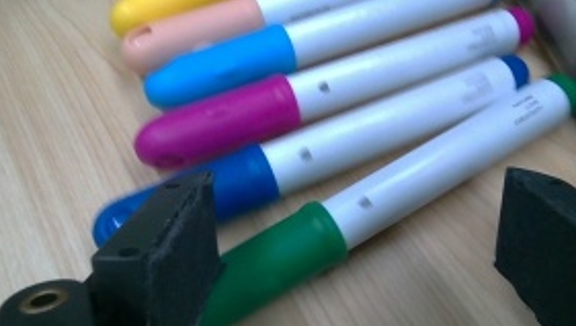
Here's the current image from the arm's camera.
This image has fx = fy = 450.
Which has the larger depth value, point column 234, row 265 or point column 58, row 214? point column 58, row 214
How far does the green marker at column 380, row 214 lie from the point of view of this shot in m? 0.115 m
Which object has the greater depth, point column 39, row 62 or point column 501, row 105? point column 39, row 62
